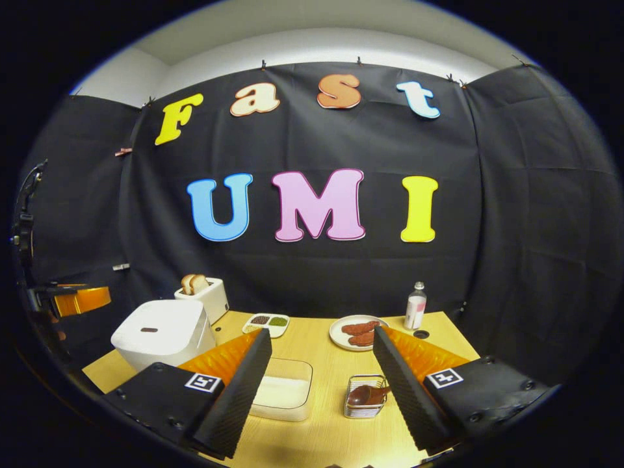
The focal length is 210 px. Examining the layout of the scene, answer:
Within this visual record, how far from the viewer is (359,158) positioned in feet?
2.631

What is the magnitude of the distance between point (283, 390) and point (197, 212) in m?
0.846

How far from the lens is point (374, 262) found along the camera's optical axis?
2.727 feet

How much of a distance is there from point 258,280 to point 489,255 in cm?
109.0

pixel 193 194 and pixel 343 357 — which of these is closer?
pixel 343 357

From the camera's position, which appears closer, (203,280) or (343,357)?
(343,357)

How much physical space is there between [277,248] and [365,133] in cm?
68.0

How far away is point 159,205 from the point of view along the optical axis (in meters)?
0.841

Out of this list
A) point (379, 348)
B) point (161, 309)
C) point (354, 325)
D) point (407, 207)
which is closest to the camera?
point (379, 348)

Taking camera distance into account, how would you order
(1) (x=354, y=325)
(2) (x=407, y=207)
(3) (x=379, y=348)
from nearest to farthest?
1. (3) (x=379, y=348)
2. (1) (x=354, y=325)
3. (2) (x=407, y=207)

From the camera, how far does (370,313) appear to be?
85.2 centimetres

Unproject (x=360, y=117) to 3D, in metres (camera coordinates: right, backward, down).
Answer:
(0.213, -0.798, -0.600)

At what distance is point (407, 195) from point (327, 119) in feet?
1.669

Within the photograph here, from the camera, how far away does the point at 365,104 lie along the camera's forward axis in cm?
79.1

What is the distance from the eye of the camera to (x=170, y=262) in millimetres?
865

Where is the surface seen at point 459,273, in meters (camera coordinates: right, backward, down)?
(0.724, -0.825, 0.218)

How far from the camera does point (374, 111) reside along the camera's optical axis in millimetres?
793

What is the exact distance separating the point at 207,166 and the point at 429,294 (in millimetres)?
1219

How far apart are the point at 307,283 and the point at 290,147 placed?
646mm

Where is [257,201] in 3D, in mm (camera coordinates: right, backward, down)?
(-224, -827, -152)

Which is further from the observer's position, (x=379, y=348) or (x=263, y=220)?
(x=263, y=220)

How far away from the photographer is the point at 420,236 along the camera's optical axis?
0.818 meters

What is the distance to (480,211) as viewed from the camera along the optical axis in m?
0.793
